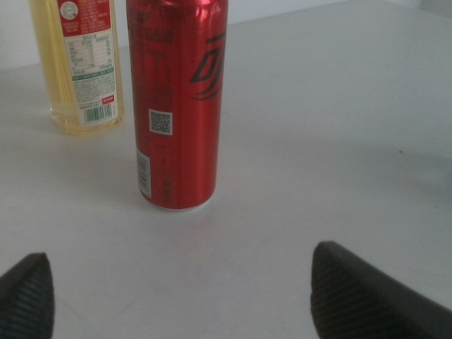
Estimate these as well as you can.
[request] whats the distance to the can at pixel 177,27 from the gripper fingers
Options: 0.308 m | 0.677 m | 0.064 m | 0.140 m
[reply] 0.140 m
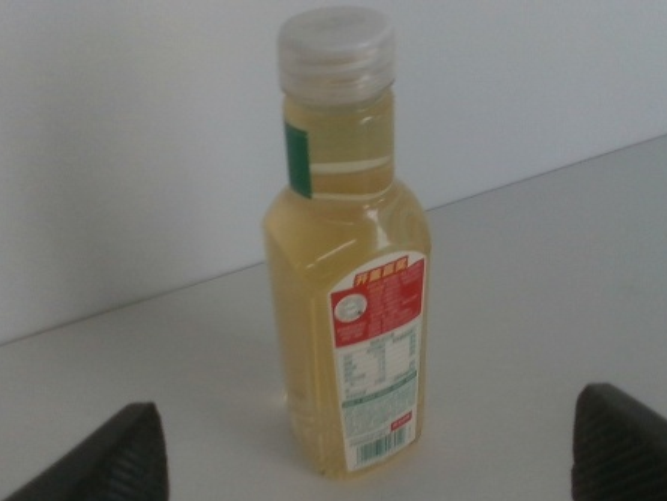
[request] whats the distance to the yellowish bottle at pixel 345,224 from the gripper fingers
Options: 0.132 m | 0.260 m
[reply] 0.132 m
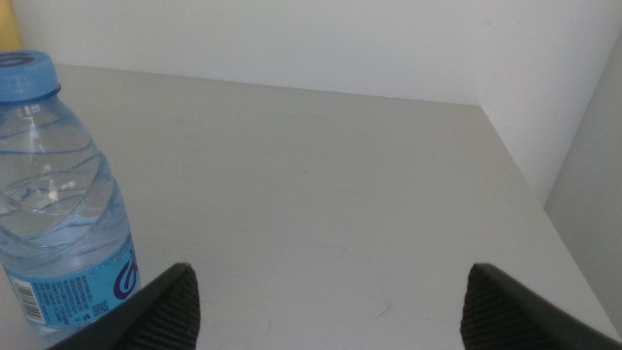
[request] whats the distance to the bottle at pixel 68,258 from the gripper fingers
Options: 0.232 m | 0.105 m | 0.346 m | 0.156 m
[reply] 0.156 m
